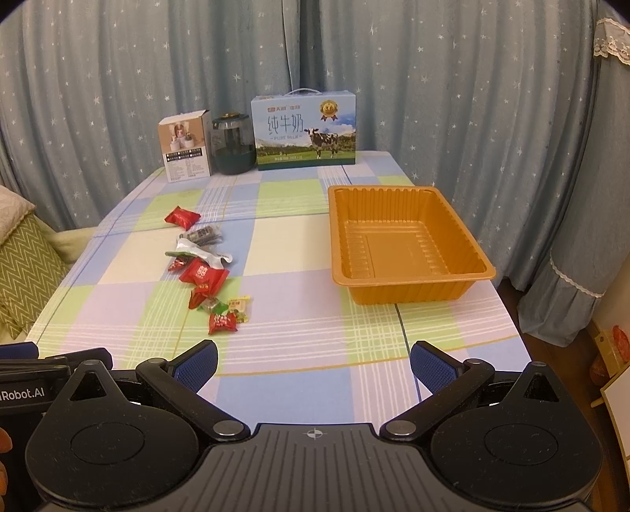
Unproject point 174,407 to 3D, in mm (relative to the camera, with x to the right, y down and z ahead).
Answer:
(-35, 33, 61)

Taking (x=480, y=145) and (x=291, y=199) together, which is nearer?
(x=291, y=199)

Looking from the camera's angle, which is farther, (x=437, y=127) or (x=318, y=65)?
(x=437, y=127)

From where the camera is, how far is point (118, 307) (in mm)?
400

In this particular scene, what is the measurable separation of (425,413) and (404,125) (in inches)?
41.26

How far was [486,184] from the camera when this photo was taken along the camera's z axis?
1077 mm

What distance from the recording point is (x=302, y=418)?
0.276 meters

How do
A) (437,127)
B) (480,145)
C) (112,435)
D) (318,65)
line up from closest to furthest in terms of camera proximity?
(112,435) < (318,65) < (437,127) < (480,145)

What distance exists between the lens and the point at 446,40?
0.671m

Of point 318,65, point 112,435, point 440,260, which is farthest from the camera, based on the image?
point 318,65

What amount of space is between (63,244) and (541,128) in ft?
6.697

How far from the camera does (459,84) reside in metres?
0.814

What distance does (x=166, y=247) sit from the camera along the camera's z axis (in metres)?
0.520

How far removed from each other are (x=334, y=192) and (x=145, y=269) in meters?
0.370

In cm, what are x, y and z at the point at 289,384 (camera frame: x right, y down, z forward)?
(-2.7, 12.3, 30.8)

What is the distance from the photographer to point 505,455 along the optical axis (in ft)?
0.135

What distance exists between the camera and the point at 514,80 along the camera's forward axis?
74.6cm

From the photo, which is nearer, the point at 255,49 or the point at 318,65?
the point at 255,49

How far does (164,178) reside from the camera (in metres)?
0.808

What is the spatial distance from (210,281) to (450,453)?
409 millimetres

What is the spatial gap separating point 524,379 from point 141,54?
1170 millimetres

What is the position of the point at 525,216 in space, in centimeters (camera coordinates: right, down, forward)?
(91.4, -24.3, 102.6)

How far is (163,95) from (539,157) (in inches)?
56.17
